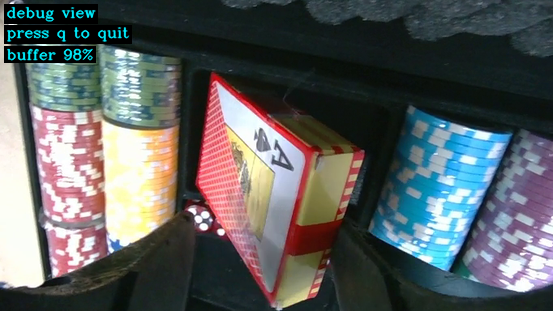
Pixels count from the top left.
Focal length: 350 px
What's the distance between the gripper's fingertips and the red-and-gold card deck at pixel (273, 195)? It measures 28 millimeters.
